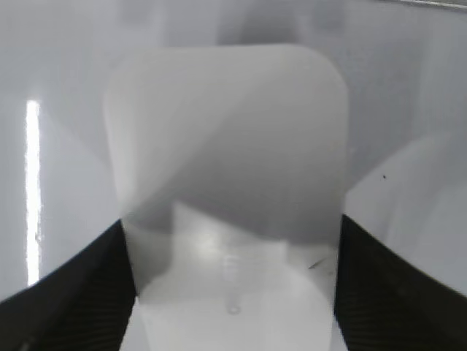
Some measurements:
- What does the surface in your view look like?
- It is a smooth, shiny grey surface with some bright reflections.
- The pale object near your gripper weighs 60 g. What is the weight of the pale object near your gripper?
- 60 g
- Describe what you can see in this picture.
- A blurry, pale object with rounded corners sits between two dark gripper fingers, with a shiny grey surface behind it.
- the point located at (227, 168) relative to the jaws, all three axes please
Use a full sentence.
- The three-part move needed to put the fingertips on the point located at (227, 168) is 0.1 centimeters left, 3.3 centimeters up and 1.5 centimeters back.
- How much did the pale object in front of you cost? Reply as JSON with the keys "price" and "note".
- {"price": null, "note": "The price can't be told from the photo."}
